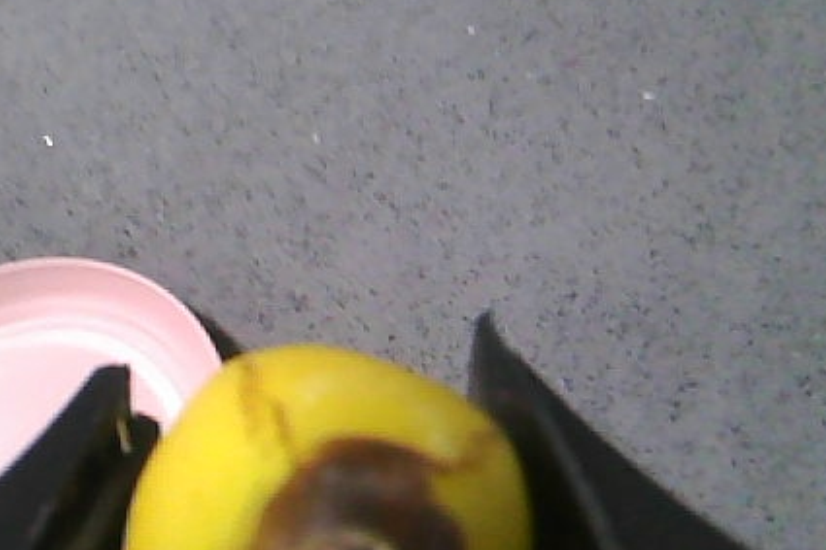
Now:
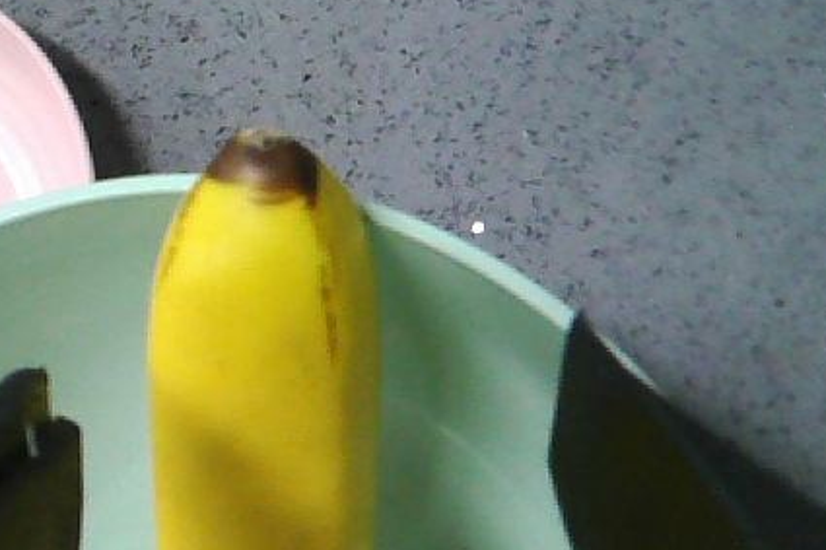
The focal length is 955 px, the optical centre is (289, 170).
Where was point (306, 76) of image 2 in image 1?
[390, 337]
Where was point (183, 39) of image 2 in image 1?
[297, 309]
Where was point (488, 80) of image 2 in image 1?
[532, 340]
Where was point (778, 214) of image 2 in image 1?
[762, 444]
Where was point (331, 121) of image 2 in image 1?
hidden
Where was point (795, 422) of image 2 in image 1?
out of view
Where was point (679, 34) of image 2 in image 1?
[676, 304]
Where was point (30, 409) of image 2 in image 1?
on the gripper
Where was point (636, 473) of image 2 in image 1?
on the gripper
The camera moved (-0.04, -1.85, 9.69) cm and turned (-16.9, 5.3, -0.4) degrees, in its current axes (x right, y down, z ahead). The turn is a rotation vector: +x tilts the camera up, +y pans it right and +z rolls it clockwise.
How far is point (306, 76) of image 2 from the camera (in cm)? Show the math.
Match in image 1: (390, 337)
Lens distortion: small
With the camera's turn undone = (390, 337) rotated by (16.9, -5.3, 0.4) degrees = (300, 53)
Disparity in y = 53 - 76 = -23 px
Pixels from centre = 53 - 170 = -117 px
Depth = (focal length · move down - pixels from centre · move ahead) / disparity = (955 · (-1.85) - (-117) · 9.69) / (-23) = (-1766.75 - (-1133.73)) / (-23) = -633.02 / (-23) = 27.5 cm
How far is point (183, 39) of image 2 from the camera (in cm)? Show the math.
Match in image 1: (297, 309)
Lens distortion: small
With the camera's turn undone = (297, 309) rotated by (16.9, -5.3, 0.4) degrees = (208, 25)
Disparity in x = 208 - 183 = 25 px
Pixels from centre = 208 - 289 = -81 px
Depth = (focal length · move right - pixels from centre · move ahead) / disparity = (955 · (-0.04) - (-81) · 9.69) / 25 = (-38.2 - (-784.89)) / 25 = 746.69 / 25 = 29.9 cm
